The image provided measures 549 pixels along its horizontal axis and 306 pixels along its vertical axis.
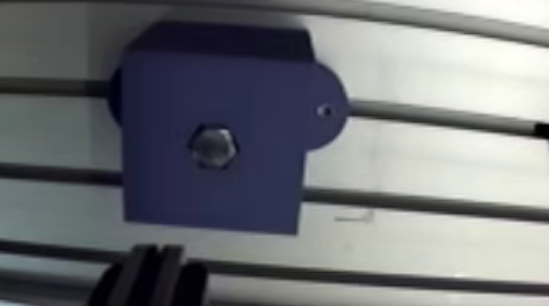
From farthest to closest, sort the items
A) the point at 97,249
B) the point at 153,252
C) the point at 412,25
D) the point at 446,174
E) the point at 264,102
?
the point at 97,249 > the point at 446,174 > the point at 412,25 > the point at 264,102 > the point at 153,252

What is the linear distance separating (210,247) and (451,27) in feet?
0.574

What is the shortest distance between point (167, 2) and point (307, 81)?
99mm

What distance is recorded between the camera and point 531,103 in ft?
1.018

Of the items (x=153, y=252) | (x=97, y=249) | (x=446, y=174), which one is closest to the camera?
(x=153, y=252)

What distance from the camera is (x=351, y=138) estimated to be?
1.050 ft

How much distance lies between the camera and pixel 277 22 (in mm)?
299

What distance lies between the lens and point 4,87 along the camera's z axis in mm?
318

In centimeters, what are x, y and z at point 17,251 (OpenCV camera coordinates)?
(-15.5, 5.7, 35.2)

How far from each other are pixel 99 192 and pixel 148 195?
90 millimetres

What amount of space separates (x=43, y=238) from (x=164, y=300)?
0.749 ft

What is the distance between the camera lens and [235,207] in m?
0.257

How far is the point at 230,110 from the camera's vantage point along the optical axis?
243 millimetres

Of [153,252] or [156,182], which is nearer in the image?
[153,252]

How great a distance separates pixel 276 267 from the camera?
357 mm

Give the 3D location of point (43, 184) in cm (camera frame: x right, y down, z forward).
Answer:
(-12.8, 1.6, 33.3)

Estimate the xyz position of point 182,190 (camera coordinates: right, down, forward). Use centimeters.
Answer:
(-3.7, 1.5, 25.5)

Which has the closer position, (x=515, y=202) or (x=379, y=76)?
(x=379, y=76)

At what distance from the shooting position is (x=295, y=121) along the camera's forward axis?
244mm

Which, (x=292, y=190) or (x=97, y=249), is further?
(x=97, y=249)

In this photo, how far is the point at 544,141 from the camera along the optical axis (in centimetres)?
31.9

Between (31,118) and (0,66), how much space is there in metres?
0.033

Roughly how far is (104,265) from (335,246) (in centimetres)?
13.3
